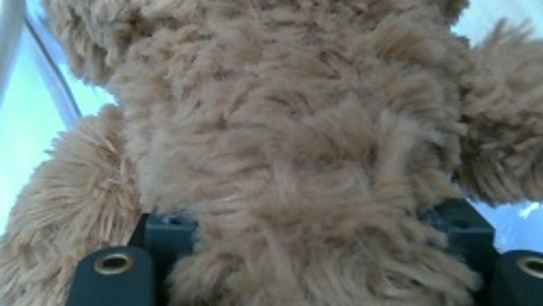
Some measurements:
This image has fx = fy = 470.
[request] Which object has the greater depth, the point at <212, 281> or the point at <95, 98>?
Options: the point at <212, 281> | the point at <95, 98>
[reply] the point at <95, 98>
[request] Depth-wise, the point at <128, 272> or the point at <52, 70>: which comes first?
Options: the point at <52, 70> | the point at <128, 272>
[reply] the point at <128, 272>
[request] Taking depth into account, what's the distance between the point at <212, 281> and the point at <128, 272>?
[reply] 0.5 inches
[request] From where this photo was taken, how far away is the point at <26, 102>?
Options: 7.8 inches | 50.9 inches | 27.3 inches | 14.6 inches
[reply] 14.6 inches
